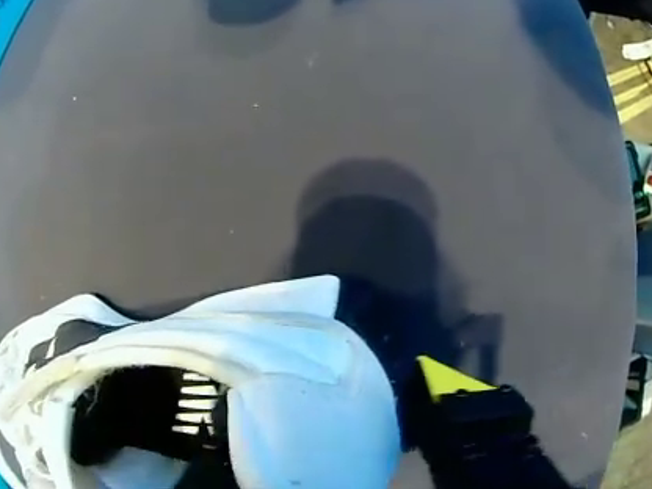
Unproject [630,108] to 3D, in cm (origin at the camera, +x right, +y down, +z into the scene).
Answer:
(124.9, -56.9, 85.1)

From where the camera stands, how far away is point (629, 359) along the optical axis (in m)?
0.14

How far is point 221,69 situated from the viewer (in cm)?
17.4

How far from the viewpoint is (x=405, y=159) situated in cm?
16.2

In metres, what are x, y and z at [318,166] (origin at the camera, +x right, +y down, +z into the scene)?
(-0.004, -0.039, 0.165)

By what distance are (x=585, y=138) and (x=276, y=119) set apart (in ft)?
0.62

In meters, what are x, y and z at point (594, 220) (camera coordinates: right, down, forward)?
(0.159, -0.013, 0.149)

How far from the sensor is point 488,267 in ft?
0.51

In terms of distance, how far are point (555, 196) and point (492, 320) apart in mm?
80

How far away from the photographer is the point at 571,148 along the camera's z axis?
0.502 ft

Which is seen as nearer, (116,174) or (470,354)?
(470,354)

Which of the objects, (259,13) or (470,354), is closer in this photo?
(470,354)

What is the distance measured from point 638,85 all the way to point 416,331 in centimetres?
168.7

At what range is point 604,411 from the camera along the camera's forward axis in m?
0.14

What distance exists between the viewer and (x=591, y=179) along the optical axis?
5.94 inches

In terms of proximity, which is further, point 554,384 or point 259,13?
point 259,13

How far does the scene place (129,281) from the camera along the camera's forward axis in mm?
171

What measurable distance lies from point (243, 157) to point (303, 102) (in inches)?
1.71

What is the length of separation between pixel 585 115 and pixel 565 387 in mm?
174

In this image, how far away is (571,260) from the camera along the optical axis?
150 millimetres

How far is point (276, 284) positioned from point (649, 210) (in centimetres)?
91.0
